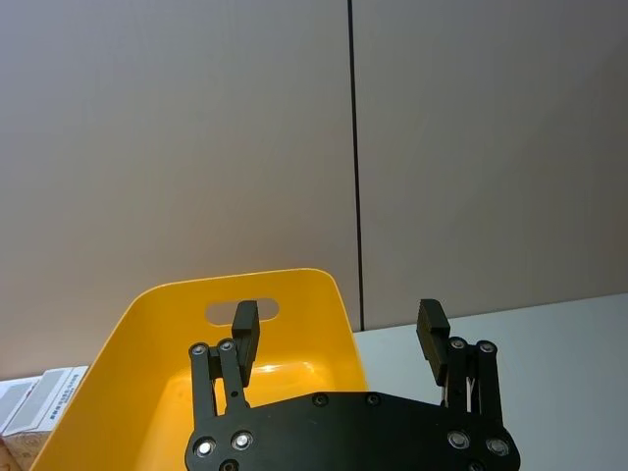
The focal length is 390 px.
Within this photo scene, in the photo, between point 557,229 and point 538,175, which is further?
point 557,229

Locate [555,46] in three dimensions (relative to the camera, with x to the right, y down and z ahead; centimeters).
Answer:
(23.5, -18.5, 37.3)

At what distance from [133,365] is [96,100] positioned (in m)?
0.246

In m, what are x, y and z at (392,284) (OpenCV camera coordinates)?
(0.094, 0.059, 0.470)

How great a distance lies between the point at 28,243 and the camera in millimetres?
398

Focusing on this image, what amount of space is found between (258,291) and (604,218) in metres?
0.422

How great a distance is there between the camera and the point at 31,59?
330 millimetres

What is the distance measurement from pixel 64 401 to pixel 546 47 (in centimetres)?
52.0

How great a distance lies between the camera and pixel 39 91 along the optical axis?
1.119ft

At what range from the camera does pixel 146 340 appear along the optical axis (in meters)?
0.385

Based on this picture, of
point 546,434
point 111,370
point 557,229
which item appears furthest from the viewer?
point 557,229

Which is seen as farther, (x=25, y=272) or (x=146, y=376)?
(x=25, y=272)

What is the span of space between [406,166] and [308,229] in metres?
0.125

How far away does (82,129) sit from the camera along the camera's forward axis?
35.8 cm

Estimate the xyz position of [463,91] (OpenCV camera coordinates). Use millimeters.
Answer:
(147, -143, 382)

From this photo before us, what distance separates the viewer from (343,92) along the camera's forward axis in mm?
370

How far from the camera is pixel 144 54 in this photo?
0.338 m

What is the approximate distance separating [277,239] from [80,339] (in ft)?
0.867

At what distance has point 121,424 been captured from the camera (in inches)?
12.55

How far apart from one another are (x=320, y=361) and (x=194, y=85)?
0.314m

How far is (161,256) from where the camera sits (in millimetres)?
421

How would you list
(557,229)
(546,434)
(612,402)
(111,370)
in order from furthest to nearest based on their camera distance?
(557,229) → (612,402) → (546,434) → (111,370)

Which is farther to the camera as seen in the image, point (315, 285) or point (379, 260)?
point (379, 260)
